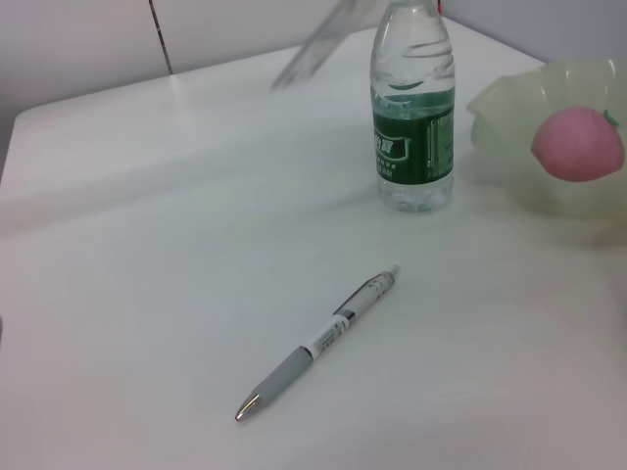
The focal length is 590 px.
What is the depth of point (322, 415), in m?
0.322
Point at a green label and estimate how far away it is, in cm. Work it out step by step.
Location: (414, 147)
Edges: (376, 150), (453, 144)
Size in the image = √((453 - 376)² + (150 - 144)²) = 77 px
Physical size ≈ 5.7 cm
Distance = focal length × physical size / size in the image = 590 × 5.7 / 77 = 43.7 cm
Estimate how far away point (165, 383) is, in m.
0.355
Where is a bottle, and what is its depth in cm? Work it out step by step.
Location: (412, 64)
Edges: (372, 106), (453, 106)
Size in the image = 453 - 372 = 81 px
Physical size ≈ 5.7 cm
Distance = focal length × physical size / size in the image = 590 × 5.7 / 81 = 41.5 cm
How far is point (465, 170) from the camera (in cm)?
51.4
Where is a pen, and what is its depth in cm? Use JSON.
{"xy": [364, 298], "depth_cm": 38.9}
